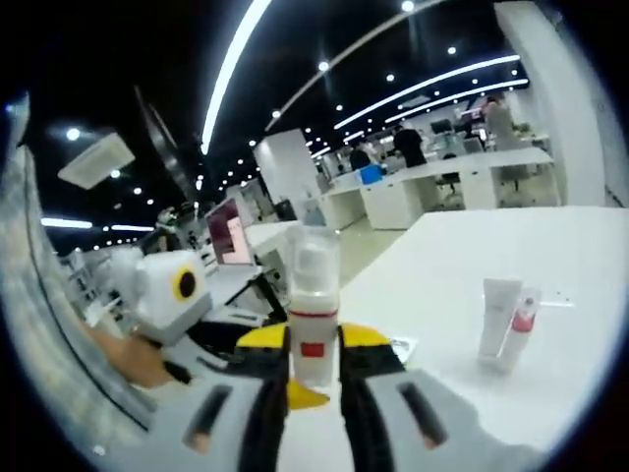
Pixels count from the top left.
estimated depth of the surface at <251, 87> (m): 2.44
the surface at <279, 76> rearward offset from the surface at <191, 99> (m): 0.45
greater camera distance (the surface at <276, 270>, the surface at <390, 243>): surface at <390, 243>
camera depth of the surface at <378, 205> (m): 2.99
sensor-to-surface at <418, 307> distance (m): 0.46
